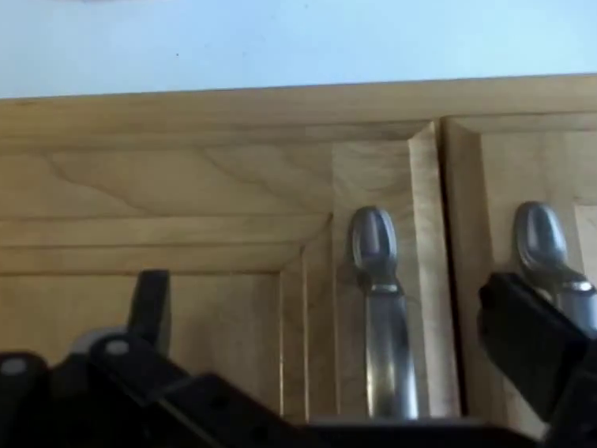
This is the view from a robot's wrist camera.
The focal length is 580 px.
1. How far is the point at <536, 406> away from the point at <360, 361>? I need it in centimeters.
approx 6.1 cm
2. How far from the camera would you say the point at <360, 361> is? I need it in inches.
It's 7.5 in away.
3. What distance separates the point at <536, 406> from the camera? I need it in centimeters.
Looks like 14.1 cm.
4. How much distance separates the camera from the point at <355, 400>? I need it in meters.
0.185 m from the camera.
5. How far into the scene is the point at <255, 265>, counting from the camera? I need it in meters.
That's 0.218 m.
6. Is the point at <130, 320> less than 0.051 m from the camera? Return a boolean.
False
